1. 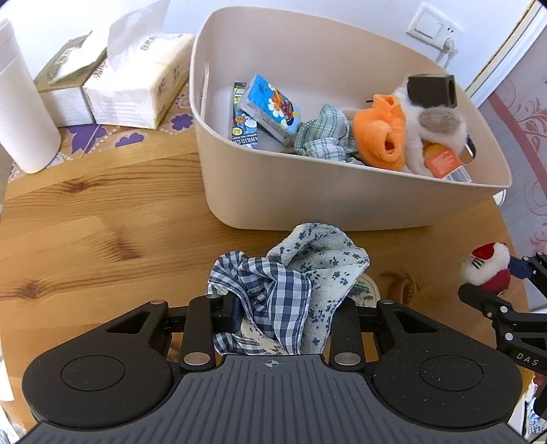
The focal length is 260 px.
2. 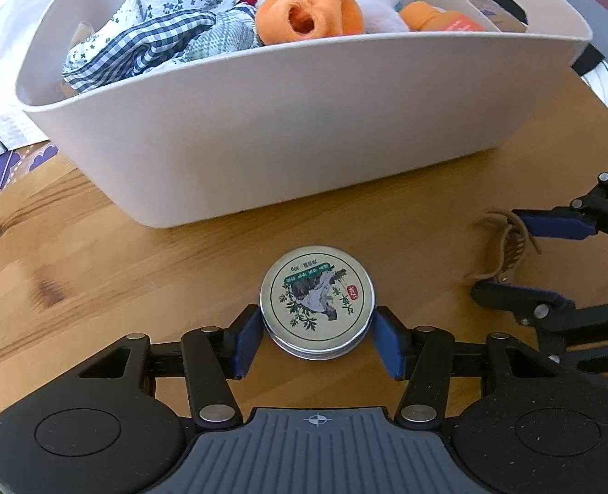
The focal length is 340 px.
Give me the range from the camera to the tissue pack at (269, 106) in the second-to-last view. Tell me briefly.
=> Approximately 238 mm.
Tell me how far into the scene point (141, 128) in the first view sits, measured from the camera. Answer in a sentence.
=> I'd say 245 mm.
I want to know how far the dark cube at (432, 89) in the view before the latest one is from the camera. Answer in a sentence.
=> It's about 179 mm away.
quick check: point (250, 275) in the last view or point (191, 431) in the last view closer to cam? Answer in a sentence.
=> Point (191, 431) in the last view is nearer.
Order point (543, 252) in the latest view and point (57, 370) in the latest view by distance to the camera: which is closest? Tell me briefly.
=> Should be point (57, 370) in the latest view.
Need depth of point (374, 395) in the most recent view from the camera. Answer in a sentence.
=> The depth is 161 mm.
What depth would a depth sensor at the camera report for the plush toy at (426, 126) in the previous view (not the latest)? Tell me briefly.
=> Depth: 195 mm.
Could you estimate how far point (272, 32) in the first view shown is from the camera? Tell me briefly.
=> Estimated at 205 mm.
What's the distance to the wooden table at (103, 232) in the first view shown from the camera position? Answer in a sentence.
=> Its depth is about 194 mm.
